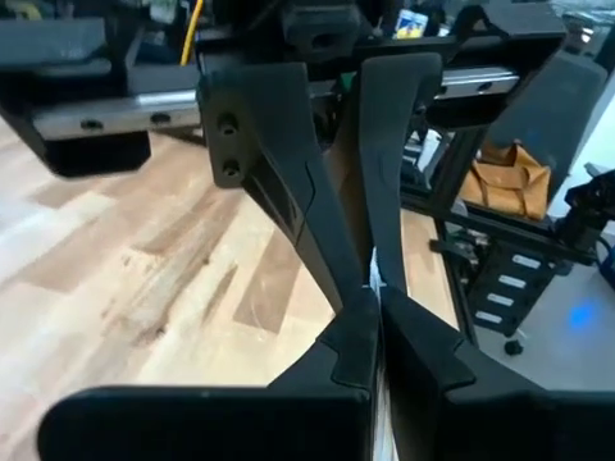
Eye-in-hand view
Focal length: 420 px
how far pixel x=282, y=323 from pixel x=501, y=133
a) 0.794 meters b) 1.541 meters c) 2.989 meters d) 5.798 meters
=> b
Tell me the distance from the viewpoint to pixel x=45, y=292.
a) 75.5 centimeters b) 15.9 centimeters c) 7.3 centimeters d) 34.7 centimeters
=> d
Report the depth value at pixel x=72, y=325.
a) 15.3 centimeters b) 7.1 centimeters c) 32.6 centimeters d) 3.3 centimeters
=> c
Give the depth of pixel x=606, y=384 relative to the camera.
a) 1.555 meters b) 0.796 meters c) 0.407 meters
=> a
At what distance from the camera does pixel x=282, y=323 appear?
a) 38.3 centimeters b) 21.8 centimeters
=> a
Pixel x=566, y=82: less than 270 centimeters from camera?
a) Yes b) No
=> a
